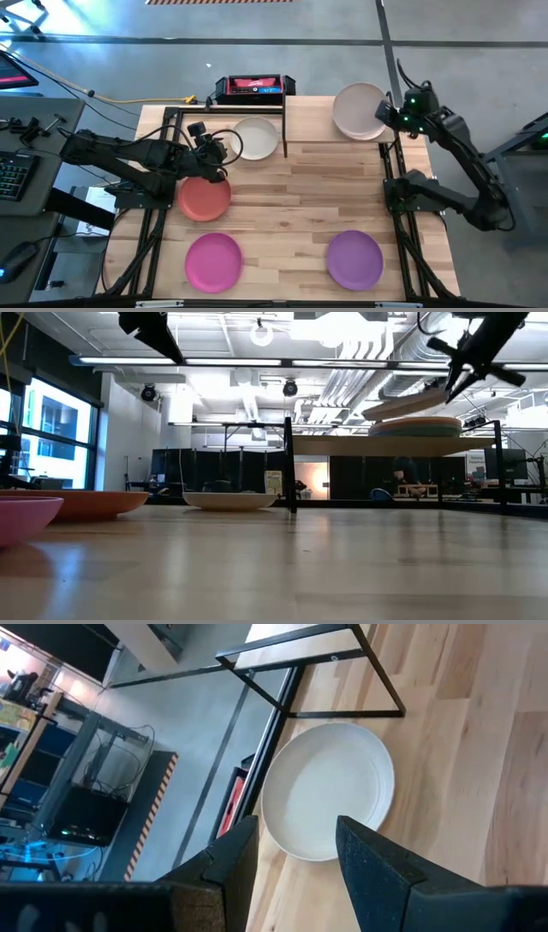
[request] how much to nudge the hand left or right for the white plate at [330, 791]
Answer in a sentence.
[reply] The left-right offset of the white plate at [330, 791] with respect to the end effector is 6.7 centimeters to the right.
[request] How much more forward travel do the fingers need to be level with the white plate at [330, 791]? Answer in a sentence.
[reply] The gripper's remaining advance to be level with the white plate at [330, 791] is 27.5 centimeters.
